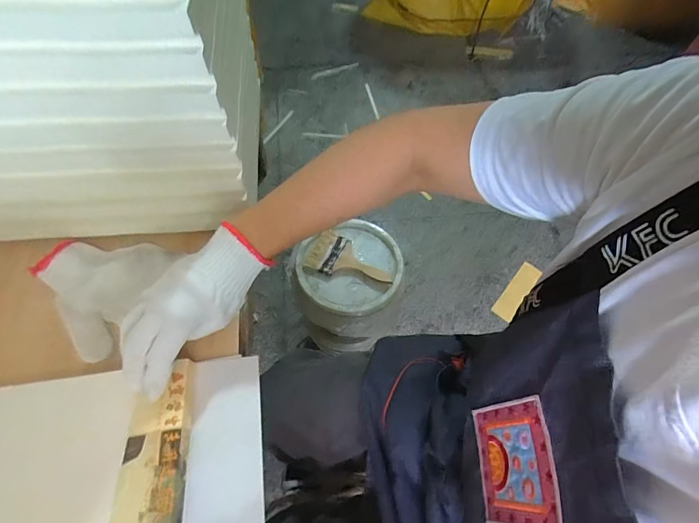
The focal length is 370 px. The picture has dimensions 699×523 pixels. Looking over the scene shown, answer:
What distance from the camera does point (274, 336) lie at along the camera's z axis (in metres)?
1.237

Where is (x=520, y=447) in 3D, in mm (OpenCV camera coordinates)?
(121, 131, 264)

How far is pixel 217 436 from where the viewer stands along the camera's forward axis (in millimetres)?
349

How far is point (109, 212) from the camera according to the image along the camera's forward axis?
409mm

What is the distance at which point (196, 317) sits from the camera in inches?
12.99

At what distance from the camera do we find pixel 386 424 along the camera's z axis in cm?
48.6

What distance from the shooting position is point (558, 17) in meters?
2.215

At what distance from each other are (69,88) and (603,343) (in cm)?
42.8

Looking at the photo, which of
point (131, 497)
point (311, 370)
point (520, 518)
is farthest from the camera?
point (311, 370)

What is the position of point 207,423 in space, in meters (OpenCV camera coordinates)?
(-0.135, 0.154, 0.354)

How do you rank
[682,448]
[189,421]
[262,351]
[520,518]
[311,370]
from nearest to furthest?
[682,448], [520,518], [189,421], [311,370], [262,351]

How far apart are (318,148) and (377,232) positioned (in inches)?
36.10

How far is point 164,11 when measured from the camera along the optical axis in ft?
0.814

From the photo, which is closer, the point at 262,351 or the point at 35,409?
the point at 35,409

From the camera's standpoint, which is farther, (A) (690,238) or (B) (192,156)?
(B) (192,156)

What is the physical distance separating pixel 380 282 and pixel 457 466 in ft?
1.480

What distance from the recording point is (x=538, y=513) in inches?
9.32

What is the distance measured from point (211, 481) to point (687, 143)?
415 mm

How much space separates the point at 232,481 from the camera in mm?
332

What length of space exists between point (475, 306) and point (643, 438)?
1165mm

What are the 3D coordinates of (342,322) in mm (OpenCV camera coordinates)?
(-15, 136, 824)

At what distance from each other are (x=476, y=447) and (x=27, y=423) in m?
0.403
